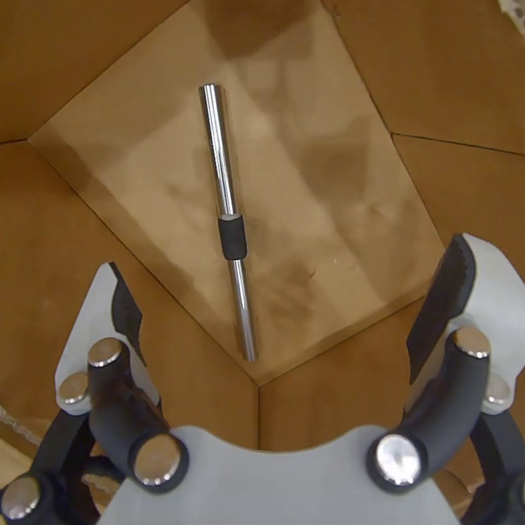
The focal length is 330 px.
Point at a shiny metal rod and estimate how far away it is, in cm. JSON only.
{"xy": [228, 206], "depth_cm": 24.0}
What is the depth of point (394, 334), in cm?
29.0
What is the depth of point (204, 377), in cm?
26.2
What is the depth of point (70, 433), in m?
0.077
